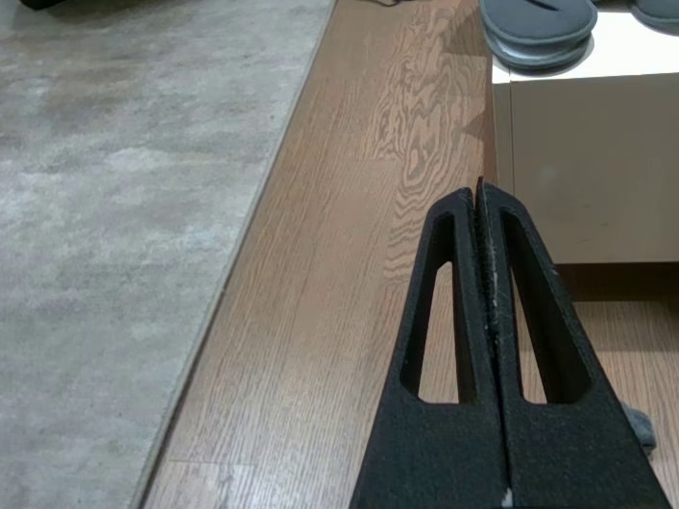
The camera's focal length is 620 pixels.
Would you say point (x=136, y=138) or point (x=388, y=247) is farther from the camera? point (x=136, y=138)
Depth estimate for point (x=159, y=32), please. approximately 174.6 cm
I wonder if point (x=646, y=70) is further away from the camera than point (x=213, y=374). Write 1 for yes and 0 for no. 0
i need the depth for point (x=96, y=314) approximately 109.4 cm
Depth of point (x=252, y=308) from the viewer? approximately 102.9 cm
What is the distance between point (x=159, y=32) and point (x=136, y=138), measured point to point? approximately 48.1 cm
